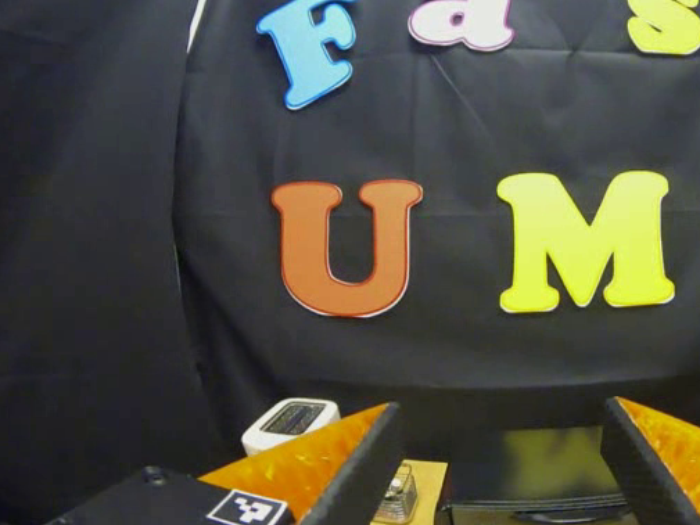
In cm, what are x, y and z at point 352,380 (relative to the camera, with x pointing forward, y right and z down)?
(81.4, -0.7, 25.0)

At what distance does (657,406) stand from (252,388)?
0.825 metres

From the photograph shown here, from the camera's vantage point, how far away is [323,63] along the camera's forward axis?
816 millimetres

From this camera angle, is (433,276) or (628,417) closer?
(628,417)

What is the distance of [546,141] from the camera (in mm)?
686

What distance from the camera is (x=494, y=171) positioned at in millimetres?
724

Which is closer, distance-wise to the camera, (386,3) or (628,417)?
(628,417)

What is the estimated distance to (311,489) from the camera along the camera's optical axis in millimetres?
99

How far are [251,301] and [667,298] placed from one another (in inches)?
31.46

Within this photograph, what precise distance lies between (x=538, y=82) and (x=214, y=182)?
2.236 ft

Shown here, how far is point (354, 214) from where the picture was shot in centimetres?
81.2

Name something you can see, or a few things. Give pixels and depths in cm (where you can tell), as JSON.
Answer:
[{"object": "black electric oven", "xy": [541, 521], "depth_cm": 34.0}, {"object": "small glass jar", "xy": [395, 499]}]

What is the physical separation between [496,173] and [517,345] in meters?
0.348

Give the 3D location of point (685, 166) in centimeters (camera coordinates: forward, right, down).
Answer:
(59.7, 58.3, -18.9)

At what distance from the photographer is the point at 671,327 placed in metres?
0.619

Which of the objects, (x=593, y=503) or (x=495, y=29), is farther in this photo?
(x=495, y=29)

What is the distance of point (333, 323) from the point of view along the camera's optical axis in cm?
83.7

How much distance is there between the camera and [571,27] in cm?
64.0
